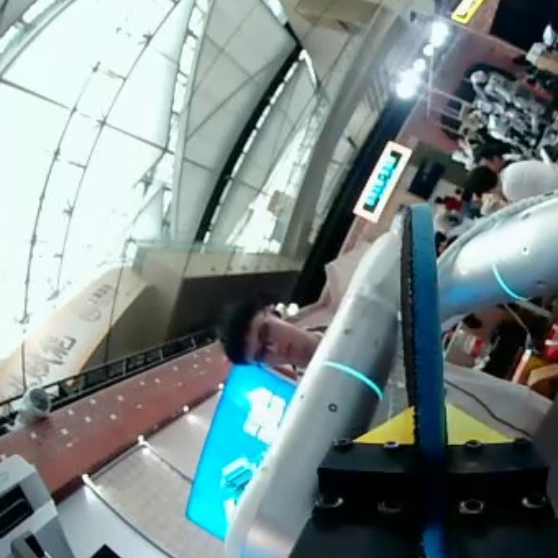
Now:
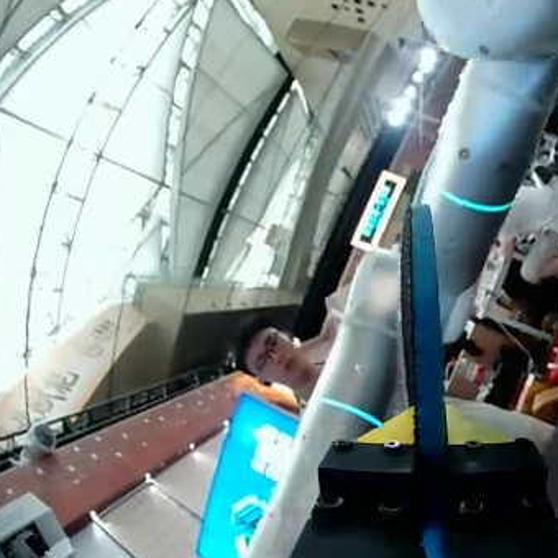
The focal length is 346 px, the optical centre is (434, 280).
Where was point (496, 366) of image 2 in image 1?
[493, 339]
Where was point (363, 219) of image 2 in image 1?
[367, 188]
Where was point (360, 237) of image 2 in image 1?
[363, 205]
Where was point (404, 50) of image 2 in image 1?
[415, 23]
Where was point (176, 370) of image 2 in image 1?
[173, 333]
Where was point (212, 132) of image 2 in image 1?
[218, 99]
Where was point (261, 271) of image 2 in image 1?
[262, 237]
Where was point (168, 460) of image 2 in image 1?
[161, 422]
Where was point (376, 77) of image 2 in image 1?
[386, 50]
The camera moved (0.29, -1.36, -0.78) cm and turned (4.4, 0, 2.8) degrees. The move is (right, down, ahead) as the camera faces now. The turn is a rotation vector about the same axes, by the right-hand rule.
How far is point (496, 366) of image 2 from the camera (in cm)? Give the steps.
Match in image 1: (493, 339)
Lens distortion: small
Without the rotation = (493, 339) rotated by (-4.4, 0, -2.8) degrees = (497, 364)
Disparity in y = 364 - 366 = -2 px, too small to triangulate
Depth by eye ≈ 253.8 cm
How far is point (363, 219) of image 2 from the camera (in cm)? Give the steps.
Match in image 1: (367, 188)
Lens distortion: small
Without the rotation = (367, 188) rotated by (-4.4, 0, -2.8) degrees = (364, 219)
Disparity in x = 364 - 363 = 1 px, too small to triangulate
Depth by eye ≈ 740.5 cm
